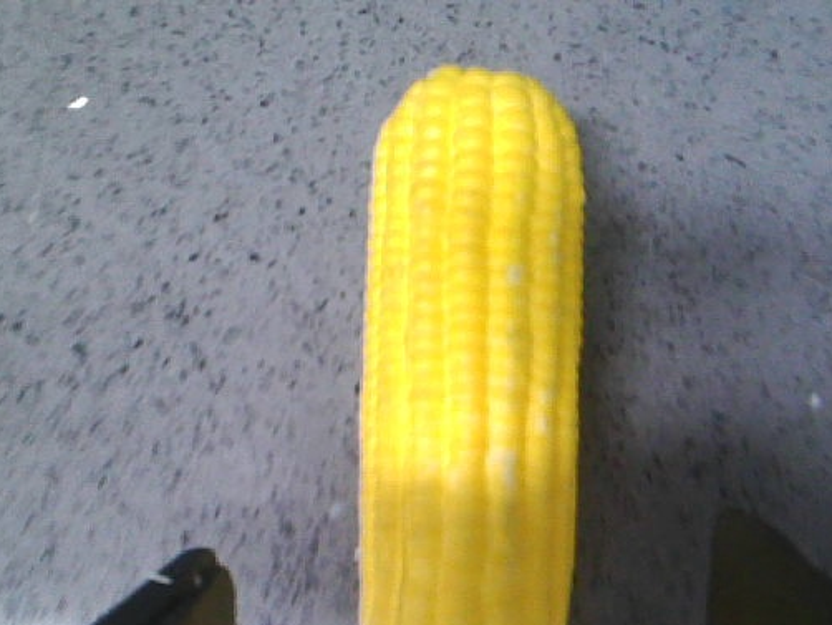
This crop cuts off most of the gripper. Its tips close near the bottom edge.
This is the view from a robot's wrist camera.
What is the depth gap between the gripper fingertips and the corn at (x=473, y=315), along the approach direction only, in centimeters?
about 6 cm
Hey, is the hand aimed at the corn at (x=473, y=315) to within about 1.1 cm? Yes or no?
no
